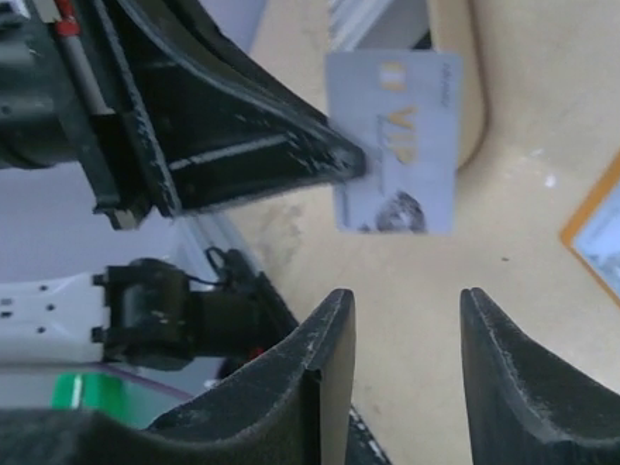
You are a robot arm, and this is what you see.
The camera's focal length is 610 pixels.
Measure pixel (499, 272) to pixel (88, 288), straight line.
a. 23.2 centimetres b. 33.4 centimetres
b.
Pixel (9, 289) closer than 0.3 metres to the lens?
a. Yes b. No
b.
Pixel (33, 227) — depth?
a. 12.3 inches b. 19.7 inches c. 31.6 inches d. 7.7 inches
c.
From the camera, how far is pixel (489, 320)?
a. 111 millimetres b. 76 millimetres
a.
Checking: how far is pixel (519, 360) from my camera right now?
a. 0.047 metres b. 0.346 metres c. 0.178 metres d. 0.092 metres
d.
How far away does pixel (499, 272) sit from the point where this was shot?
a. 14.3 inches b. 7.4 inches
a.
